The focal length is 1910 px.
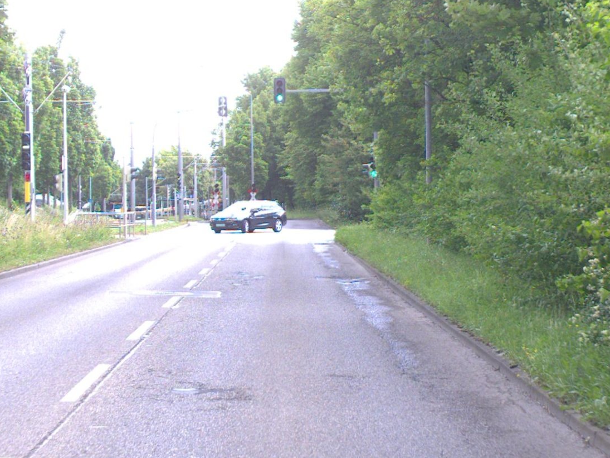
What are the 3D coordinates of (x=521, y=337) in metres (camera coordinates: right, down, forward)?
(2.02, 1.01, 17.84)

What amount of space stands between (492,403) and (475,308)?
7.73 metres

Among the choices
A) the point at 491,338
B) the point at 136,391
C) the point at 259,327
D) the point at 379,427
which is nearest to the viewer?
the point at 379,427

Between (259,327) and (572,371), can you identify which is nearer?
(572,371)

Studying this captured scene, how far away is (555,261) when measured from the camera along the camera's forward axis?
1881 centimetres

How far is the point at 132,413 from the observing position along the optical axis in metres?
13.8

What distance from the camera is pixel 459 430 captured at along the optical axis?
42.1 ft

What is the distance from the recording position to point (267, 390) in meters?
15.3

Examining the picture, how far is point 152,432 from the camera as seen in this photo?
497 inches

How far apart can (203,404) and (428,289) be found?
48.6 ft

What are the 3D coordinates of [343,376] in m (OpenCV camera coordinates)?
(0.34, 1.27, 16.48)

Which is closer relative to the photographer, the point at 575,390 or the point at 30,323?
the point at 575,390

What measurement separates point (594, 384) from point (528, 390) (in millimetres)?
2737

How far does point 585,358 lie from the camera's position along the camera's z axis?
46.5 feet

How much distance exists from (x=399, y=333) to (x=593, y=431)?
997 cm

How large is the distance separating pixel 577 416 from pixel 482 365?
481 centimetres

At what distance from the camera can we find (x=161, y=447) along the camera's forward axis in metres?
11.9

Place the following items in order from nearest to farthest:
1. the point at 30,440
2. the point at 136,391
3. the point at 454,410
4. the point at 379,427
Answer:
the point at 30,440
the point at 379,427
the point at 454,410
the point at 136,391

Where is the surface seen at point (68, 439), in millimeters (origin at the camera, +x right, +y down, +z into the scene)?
(-1512, 1335, 12188)

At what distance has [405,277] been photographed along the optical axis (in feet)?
114

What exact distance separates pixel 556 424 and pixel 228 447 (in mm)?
2487

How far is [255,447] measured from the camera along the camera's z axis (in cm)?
1191
